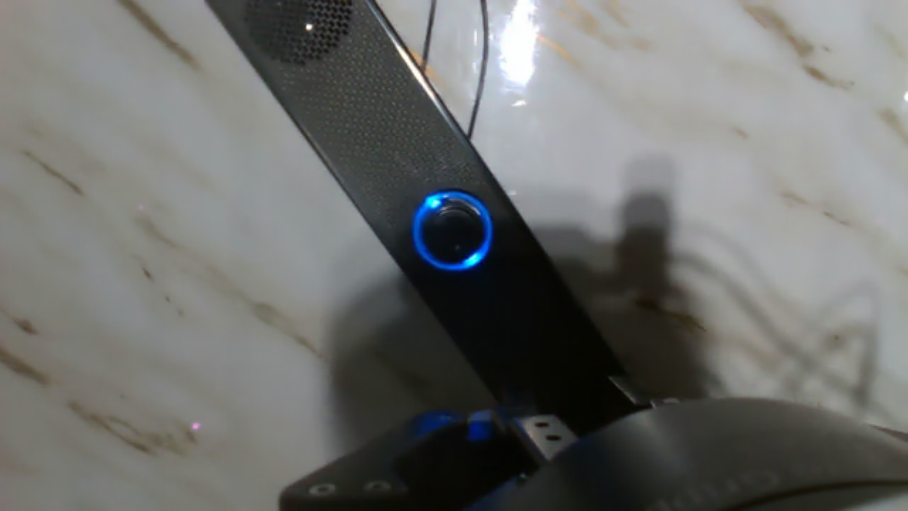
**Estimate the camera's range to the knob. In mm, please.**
285

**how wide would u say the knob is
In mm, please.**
35

